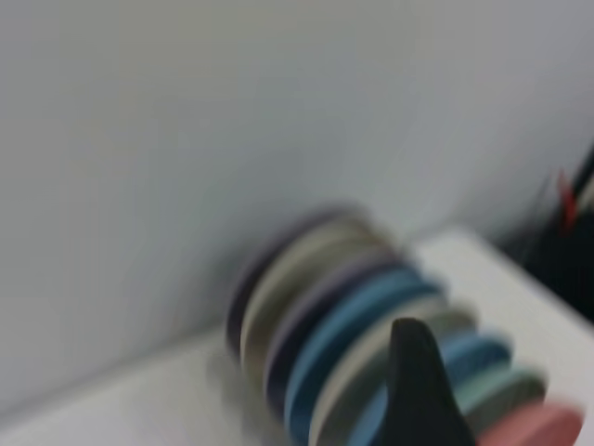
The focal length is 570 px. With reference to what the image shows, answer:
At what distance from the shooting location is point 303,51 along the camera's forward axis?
475 mm

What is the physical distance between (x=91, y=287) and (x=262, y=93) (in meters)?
0.229

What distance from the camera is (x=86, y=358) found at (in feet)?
1.851

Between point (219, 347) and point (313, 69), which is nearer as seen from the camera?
point (313, 69)

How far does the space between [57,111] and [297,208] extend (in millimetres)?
285

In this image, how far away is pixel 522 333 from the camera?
2.503 ft

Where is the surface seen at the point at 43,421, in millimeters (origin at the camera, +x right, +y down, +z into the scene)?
(-244, 180, 539)

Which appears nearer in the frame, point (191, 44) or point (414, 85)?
point (191, 44)

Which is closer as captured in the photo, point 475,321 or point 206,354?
point 475,321

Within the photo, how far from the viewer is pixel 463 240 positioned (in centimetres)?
90.4

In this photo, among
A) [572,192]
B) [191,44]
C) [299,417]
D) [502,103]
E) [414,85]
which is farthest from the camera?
[572,192]

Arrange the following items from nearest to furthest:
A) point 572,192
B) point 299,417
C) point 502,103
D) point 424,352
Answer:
point 424,352, point 299,417, point 502,103, point 572,192

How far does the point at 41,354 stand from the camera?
52.5cm

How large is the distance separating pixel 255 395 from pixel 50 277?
9.64 inches

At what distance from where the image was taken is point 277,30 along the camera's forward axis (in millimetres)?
445

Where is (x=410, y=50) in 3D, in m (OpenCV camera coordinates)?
(0.104, -0.174, 0.556)

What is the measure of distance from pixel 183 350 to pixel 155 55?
347mm

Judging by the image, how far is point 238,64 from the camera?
1.460 ft

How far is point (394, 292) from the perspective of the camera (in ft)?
1.559

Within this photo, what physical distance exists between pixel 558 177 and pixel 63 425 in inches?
34.95

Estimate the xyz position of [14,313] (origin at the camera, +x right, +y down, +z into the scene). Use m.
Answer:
(-0.240, 0.070, 0.478)

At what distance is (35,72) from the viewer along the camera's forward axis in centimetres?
35.9

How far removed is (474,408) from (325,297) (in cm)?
14.1
